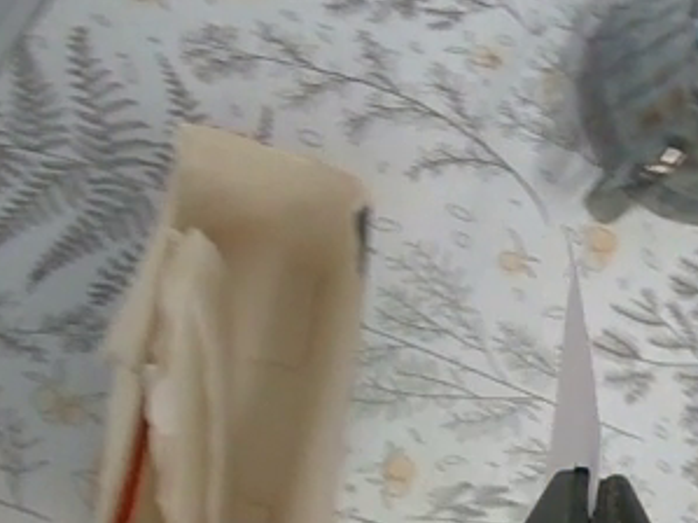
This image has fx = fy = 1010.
Q1. What distance separates the spot at pixel (666, 323) from the camera?
A: 42.6 cm
B: 110.3 cm
C: 177.5 cm
D: 68.5 cm
A1. A: 42.6 cm

Q2. the depth at the spot at pixel (24, 323)?
A: 21.2 cm
B: 75.6 cm
C: 40.0 cm
D: 142.8 cm
A2. C: 40.0 cm

Q3. What is the distance between the camera and the spot at pixel (384, 232)?
A: 27.4 cm
B: 17.9 cm
C: 42.0 cm
A3. C: 42.0 cm

Q4. Estimate, in the real 3D scene, the distance from the spot at pixel (645, 370) to the spot at pixel (24, 323).
A: 16.1 cm
B: 24.2 cm
A4. B: 24.2 cm

Q5. What's the as-the-crow-flies distance from the spot at pixel (666, 323) to the spot at pixel (696, 374)?
A: 5.5 cm
B: 1.3 cm
C: 2.7 cm
D: 11.3 cm
A5. C: 2.7 cm

Q6. What depth would a depth sensor at the camera report for the spot at pixel (386, 440)?
A: 40.4 cm
B: 78.9 cm
A6. A: 40.4 cm

Q7. Quick one: depth of the spot at pixel (645, 370)?
A: 17.0 cm
B: 10.8 cm
C: 42.1 cm
D: 26.7 cm
A7. C: 42.1 cm

